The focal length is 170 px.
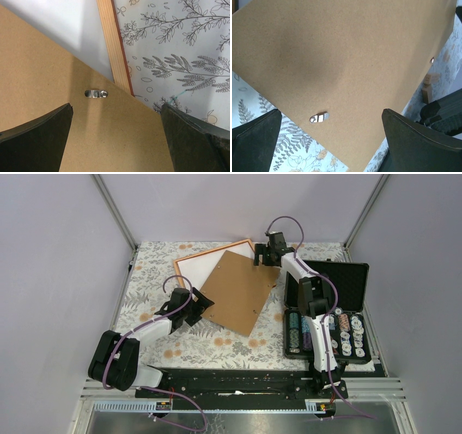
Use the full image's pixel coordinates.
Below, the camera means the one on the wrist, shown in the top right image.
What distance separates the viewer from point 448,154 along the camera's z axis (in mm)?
67

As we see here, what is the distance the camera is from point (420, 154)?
0.285 feet

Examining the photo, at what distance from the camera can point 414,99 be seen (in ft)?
1.497

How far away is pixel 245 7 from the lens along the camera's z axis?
0.107 m

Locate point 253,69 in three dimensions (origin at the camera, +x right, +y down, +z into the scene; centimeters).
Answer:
(-6.8, -1.2, 12.1)

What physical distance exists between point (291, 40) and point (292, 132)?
112 mm

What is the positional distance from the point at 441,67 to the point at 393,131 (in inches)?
19.43

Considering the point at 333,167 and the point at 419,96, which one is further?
the point at 419,96

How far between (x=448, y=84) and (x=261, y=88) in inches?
27.62

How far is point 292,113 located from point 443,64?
0.523 meters

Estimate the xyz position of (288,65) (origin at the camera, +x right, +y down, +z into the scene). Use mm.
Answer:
(-48, -17, 139)

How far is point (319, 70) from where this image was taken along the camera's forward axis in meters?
0.162

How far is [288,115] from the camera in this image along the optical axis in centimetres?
15.0

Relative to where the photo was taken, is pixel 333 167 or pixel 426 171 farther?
pixel 333 167

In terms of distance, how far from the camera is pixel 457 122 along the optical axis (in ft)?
1.901

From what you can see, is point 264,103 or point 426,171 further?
point 264,103

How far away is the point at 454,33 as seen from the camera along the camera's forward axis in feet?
1.718
